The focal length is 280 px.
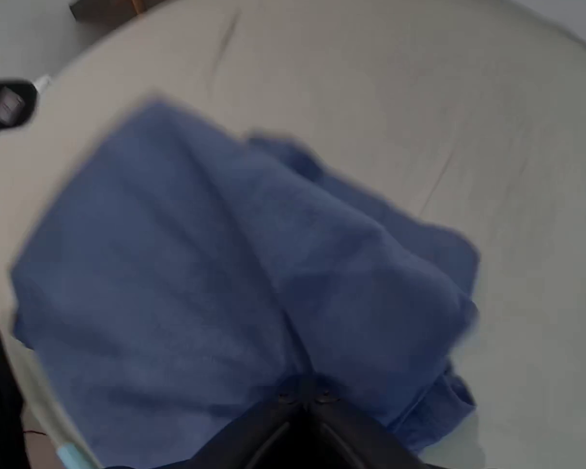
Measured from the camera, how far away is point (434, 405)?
0.10m

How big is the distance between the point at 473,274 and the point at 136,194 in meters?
0.20

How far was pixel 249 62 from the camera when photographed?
280mm

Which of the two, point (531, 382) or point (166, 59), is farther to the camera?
point (166, 59)

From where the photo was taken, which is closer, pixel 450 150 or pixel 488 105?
pixel 450 150

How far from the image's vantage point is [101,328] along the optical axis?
0.12 meters

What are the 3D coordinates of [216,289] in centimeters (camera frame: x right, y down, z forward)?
(-3.6, 2.5, 12.5)

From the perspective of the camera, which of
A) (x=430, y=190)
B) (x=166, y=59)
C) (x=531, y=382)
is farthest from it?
(x=166, y=59)

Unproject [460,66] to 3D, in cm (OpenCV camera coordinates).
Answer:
(18.9, -20.2, 24.4)

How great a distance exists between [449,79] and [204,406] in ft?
1.11

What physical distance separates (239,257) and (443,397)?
11.4 cm

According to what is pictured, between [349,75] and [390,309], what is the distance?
235 mm

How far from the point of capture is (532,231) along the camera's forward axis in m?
0.14

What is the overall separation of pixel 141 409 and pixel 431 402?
14.3 cm

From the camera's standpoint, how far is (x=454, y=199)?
15.7cm

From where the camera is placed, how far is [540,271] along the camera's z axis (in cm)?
12.4

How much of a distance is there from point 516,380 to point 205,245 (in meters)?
0.18

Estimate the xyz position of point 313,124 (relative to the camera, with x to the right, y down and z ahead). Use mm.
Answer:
(15, -86, 205)

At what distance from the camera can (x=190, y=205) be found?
5.56 inches

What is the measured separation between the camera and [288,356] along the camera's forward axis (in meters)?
0.11

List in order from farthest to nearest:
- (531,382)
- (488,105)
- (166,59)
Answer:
1. (166,59)
2. (488,105)
3. (531,382)

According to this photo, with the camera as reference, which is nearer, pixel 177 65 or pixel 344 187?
pixel 344 187

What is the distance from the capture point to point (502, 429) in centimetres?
8.8
